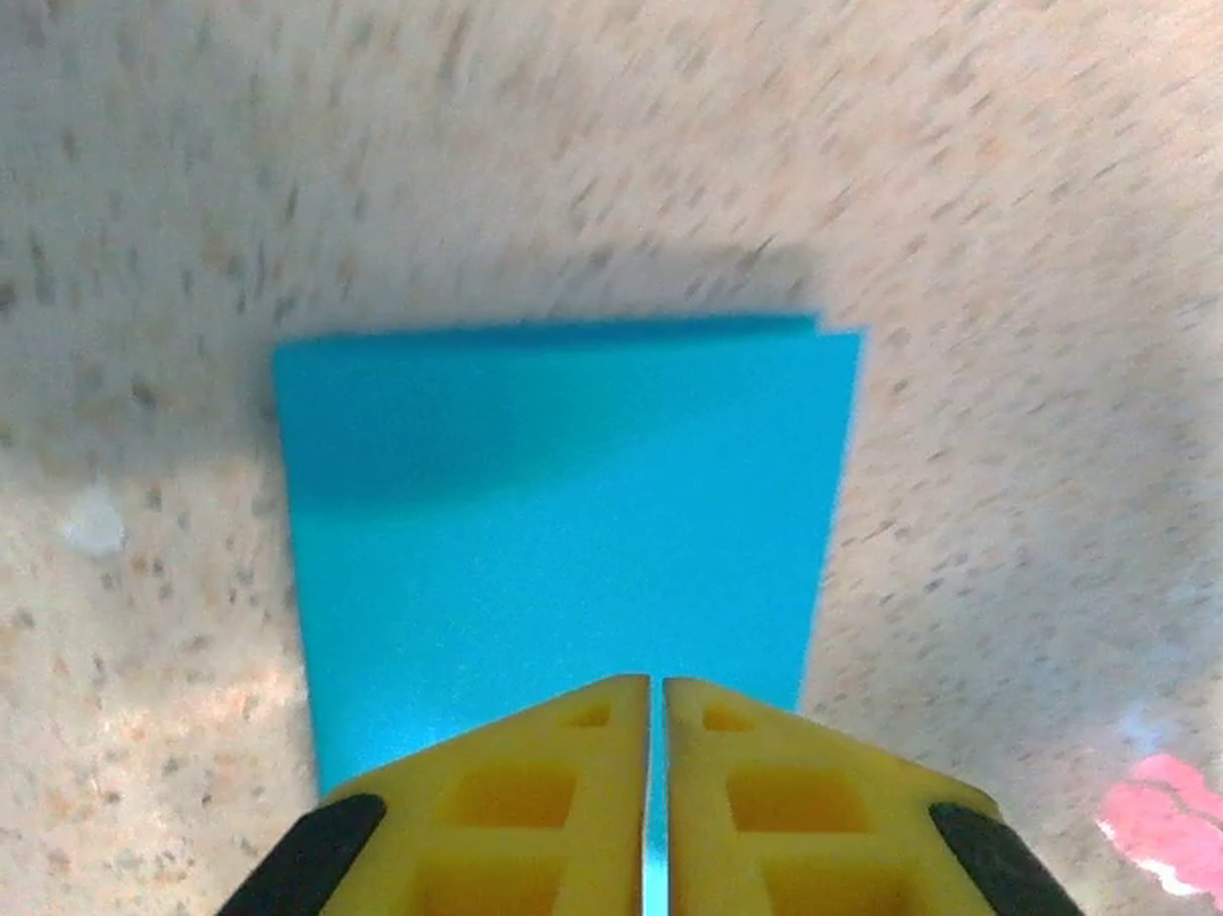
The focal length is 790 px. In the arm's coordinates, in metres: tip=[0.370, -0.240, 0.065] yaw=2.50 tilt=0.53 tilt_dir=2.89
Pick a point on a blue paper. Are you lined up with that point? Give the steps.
Blue paper: at (539, 511)
Spot straight below the gripper: (520, 561)
Offset right in the picture ≈ 0.003 m
Offset up in the picture ≈ 0.009 m
Picture right, in the arm's axes = (cos(yaw), sin(yaw)) = (cos(2.50), sin(2.50)) = (-0.801, 0.598)
Picture up, in the arm's axes = (-sin(yaw), cos(yaw)) = (-0.598, -0.801)
Move = offset right × picture right + offset up × picture up = 0.003 × (-0.801, 0.598) + 0.009 × (-0.598, -0.801) = (-0.008, -0.005) m
Goal = tip + move = (0.370, -0.240) + (-0.008, -0.005) = (0.362, -0.245) m
Distance to move = √((-0.008)² + (-0.005)²) = 0.009 m
Lined up (within 0.02 m)? 0.009 < 0.02, so yes
